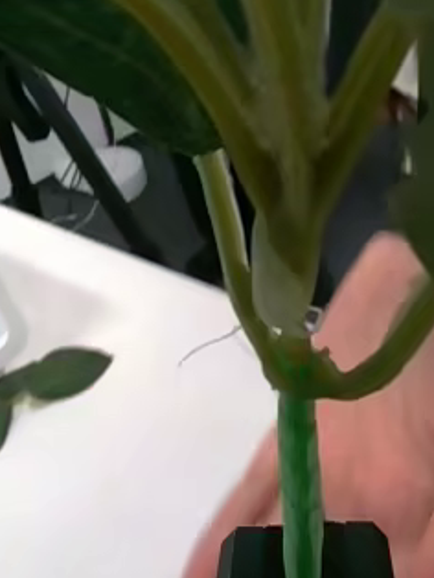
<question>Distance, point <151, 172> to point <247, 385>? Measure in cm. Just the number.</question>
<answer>214.7</answer>
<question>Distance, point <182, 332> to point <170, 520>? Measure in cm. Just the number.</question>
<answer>19.7</answer>
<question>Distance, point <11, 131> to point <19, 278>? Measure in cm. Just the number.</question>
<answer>66.7</answer>
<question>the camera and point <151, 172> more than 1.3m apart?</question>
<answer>yes</answer>
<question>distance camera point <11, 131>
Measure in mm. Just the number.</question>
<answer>1389</answer>
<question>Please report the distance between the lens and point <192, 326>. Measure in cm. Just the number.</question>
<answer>68.8</answer>
